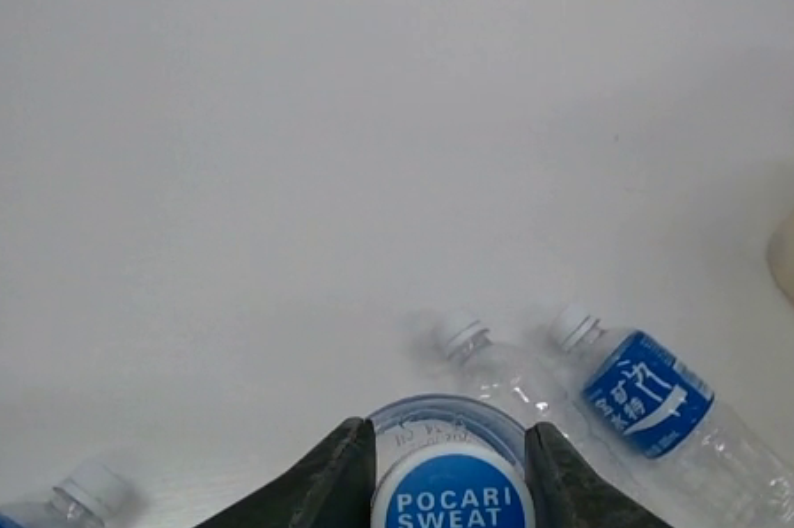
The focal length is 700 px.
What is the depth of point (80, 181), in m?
0.45
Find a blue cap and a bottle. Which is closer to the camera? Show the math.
Blue cap: at (451, 518), depth ≈ 11.7 cm
Bottle: at (640, 390), depth ≈ 44.5 cm
Depths: 11.7 < 44.5
Closer to the camera: blue cap
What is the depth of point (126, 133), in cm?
47.0
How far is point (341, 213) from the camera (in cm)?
49.2
